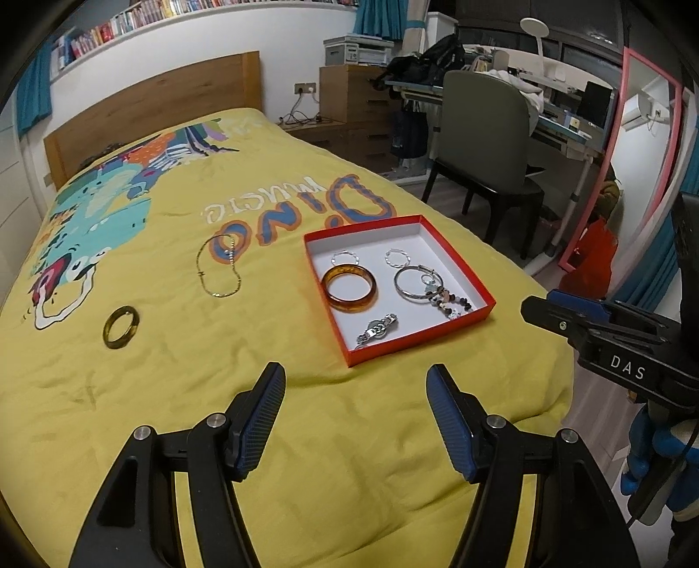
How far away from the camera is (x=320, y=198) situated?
53.8 cm

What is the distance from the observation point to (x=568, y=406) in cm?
27.1

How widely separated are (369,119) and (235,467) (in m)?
1.941

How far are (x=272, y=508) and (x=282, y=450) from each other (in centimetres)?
6.0

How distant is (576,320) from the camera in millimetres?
117

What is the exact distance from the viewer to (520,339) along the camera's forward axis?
0.312 metres

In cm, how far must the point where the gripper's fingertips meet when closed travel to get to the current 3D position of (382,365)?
16.5

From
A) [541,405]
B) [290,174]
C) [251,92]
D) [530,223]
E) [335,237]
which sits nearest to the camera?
[541,405]

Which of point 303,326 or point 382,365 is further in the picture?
point 303,326

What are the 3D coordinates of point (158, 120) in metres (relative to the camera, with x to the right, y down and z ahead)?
(-1.195, -1.079, 1.025)

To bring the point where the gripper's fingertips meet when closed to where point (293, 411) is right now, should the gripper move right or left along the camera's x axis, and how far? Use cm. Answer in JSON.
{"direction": "left", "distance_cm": 6.2}

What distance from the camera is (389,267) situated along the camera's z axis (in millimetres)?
399

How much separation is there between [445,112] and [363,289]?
94.3cm

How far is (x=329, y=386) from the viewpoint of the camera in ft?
0.902

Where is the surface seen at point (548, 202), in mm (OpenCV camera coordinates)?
(1083, -532, 1151)

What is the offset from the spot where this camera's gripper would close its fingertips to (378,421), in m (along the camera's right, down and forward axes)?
(0.023, 0.086, 0.112)

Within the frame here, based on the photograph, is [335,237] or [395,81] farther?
[395,81]

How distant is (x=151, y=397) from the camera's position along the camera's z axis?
235mm

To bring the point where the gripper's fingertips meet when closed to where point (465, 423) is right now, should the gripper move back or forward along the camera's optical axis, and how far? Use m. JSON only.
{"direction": "back", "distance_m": 0.056}

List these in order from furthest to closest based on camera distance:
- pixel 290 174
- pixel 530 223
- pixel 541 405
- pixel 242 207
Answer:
pixel 530 223, pixel 290 174, pixel 242 207, pixel 541 405

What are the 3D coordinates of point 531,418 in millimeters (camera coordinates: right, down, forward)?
(202, 138, 238)

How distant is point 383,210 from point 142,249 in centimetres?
50.4

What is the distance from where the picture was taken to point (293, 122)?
1529mm

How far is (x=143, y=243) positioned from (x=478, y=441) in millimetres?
622

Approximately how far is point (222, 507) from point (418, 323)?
31.2cm

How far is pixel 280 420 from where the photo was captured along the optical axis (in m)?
0.244

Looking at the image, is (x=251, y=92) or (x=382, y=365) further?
(x=251, y=92)
